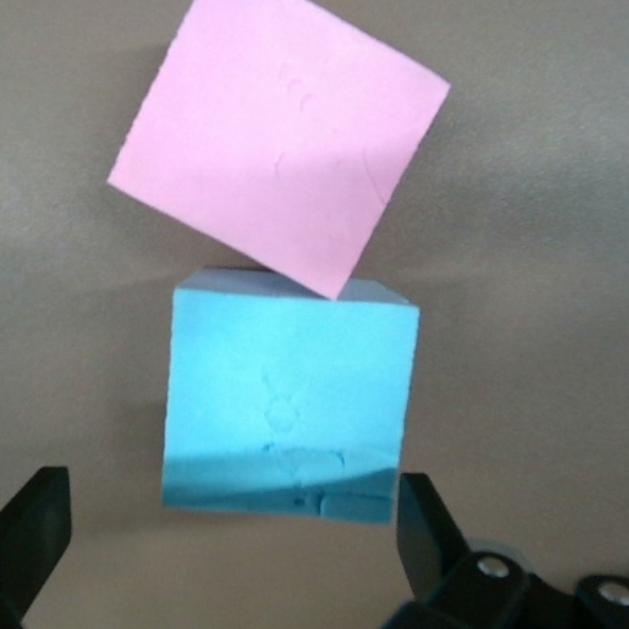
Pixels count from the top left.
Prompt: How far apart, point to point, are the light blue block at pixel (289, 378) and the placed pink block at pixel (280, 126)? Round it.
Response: About 6 centimetres

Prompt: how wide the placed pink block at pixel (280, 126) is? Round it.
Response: About 6 centimetres

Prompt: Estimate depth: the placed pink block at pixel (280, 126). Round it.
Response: About 13 centimetres

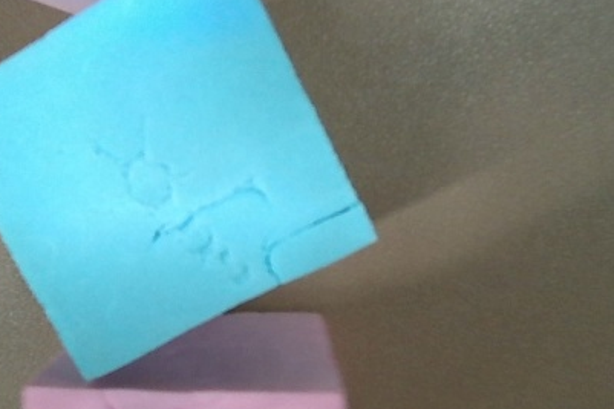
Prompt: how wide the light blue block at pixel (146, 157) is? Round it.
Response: About 6 centimetres

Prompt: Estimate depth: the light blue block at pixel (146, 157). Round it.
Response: About 11 centimetres

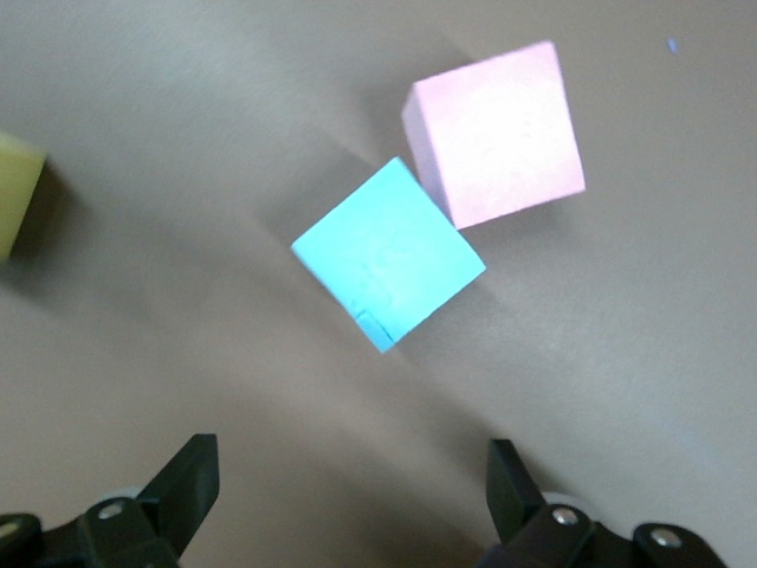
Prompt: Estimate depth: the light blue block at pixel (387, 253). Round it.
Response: About 20 centimetres

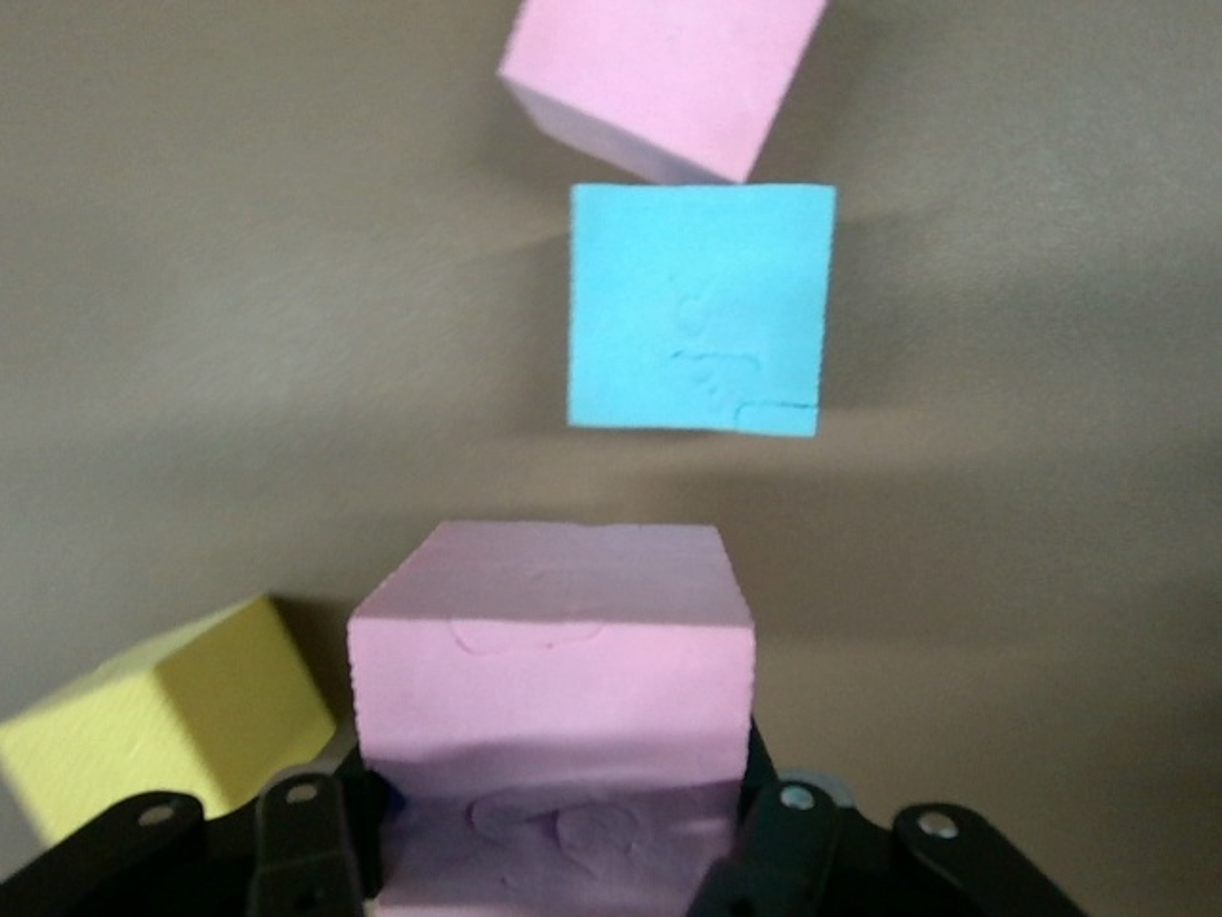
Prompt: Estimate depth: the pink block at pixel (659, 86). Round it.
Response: About 17 centimetres

